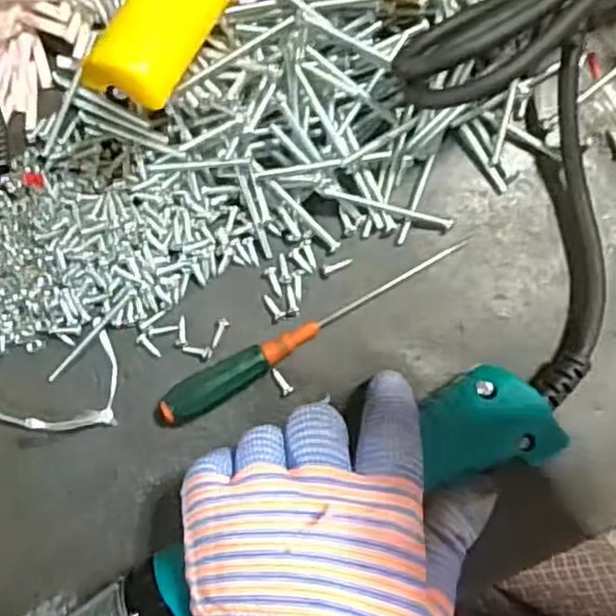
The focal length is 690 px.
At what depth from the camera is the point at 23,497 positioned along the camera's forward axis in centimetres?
30.3

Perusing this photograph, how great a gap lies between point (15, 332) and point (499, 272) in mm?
218

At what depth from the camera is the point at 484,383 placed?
0.921 ft

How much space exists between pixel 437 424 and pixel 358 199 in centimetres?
10.2

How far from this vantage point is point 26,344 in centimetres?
30.5

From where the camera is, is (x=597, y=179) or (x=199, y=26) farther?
(x=597, y=179)

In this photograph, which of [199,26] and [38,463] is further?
[38,463]

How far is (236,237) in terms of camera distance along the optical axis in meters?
0.31

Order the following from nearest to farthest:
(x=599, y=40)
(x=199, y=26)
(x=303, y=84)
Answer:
1. (x=199, y=26)
2. (x=303, y=84)
3. (x=599, y=40)

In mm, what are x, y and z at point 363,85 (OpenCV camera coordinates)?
(20, -91, 302)

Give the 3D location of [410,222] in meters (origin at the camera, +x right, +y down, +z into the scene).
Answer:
(0.042, -0.035, 0.313)

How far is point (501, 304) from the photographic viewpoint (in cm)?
31.4

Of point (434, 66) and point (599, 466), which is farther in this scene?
point (599, 466)

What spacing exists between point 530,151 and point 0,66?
0.790 feet

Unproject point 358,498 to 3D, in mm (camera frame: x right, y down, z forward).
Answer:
(16, 65, 232)

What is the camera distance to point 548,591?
1.464 feet

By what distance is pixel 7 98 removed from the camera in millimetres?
316

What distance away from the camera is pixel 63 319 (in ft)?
1.00

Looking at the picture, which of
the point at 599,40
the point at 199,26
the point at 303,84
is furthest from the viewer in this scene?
the point at 599,40

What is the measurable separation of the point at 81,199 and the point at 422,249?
5.97 inches

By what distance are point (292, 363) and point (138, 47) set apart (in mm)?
142

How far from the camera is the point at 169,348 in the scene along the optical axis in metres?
0.31

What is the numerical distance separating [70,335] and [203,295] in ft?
0.21
